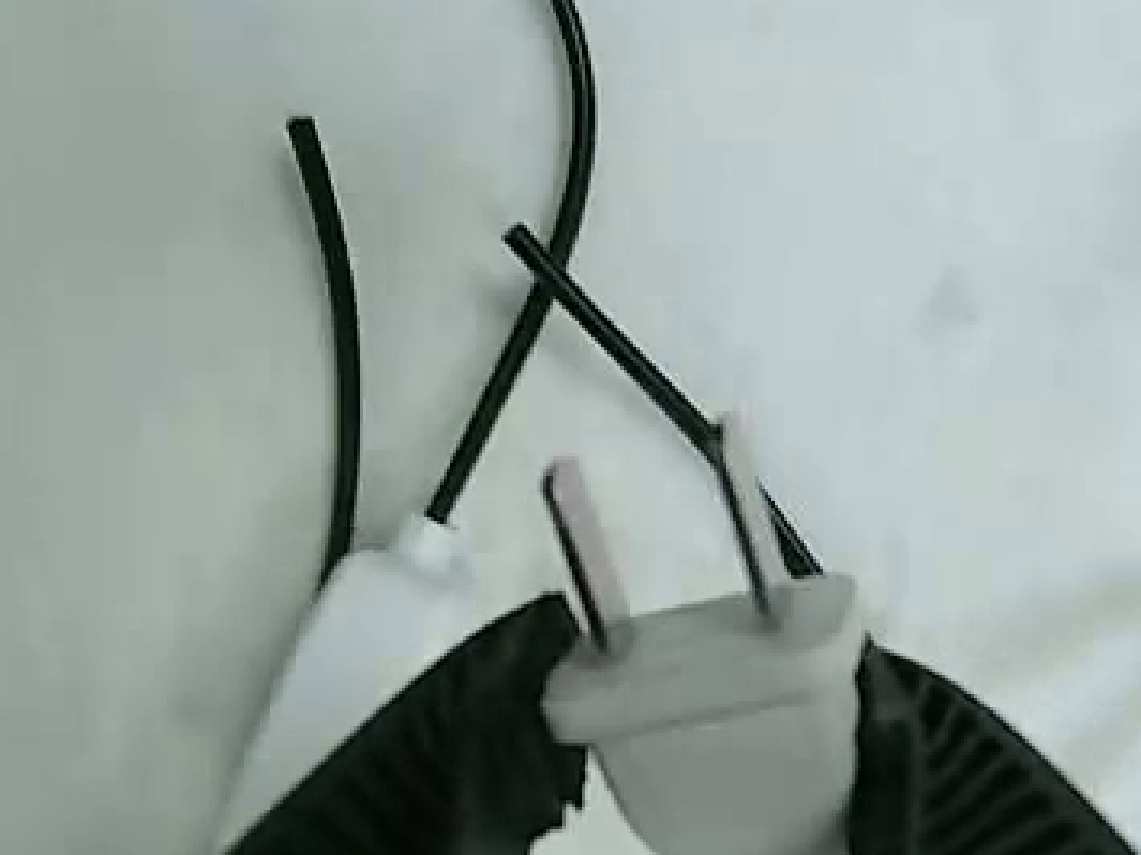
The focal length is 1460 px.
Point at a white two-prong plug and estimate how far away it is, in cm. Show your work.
Pixel: (715, 708)
Edges: (590, 745), (853, 738)
Size in the image = √((853 − 590)² + (745 − 738)²) = 263 px
True size ≈ 2.2 cm
Depth = focal length × true size / size in the image = 1460 × 2.2 / 263 = 12.2 cm
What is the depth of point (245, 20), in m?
0.23
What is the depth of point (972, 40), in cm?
22.2
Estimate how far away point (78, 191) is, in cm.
23.8
